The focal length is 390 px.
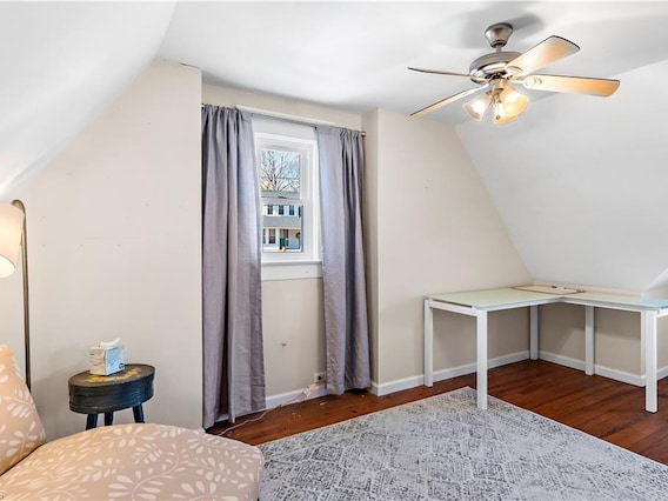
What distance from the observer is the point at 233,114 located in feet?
8.83

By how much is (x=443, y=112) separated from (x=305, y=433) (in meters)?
2.71

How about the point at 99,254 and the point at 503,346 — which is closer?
the point at 99,254

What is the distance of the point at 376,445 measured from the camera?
2408 millimetres

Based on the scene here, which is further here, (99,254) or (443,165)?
(443,165)

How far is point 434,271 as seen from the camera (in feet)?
11.5

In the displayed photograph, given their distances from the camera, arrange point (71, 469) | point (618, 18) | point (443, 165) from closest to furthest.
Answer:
point (71, 469) → point (618, 18) → point (443, 165)

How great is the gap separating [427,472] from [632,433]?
4.93ft

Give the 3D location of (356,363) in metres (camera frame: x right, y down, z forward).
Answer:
(0.19, 0.94, 3.18)

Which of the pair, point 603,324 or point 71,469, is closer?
point 71,469

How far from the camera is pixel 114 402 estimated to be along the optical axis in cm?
178

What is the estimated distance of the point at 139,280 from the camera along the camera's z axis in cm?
222

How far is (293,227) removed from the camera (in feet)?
10.4

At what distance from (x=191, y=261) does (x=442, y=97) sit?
2.17m

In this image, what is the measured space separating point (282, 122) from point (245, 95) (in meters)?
0.34

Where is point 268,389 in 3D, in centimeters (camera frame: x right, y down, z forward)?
(-50, 107, 294)

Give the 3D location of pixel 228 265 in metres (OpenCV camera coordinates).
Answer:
(-0.72, 0.10, 2.64)

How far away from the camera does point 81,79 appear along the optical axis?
1.27 m

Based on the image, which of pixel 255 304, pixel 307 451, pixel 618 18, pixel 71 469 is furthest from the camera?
pixel 255 304

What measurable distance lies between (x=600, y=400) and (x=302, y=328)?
8.01ft

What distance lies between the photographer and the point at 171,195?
7.61 ft

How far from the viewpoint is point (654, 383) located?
2869 mm

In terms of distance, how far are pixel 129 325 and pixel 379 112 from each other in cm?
240
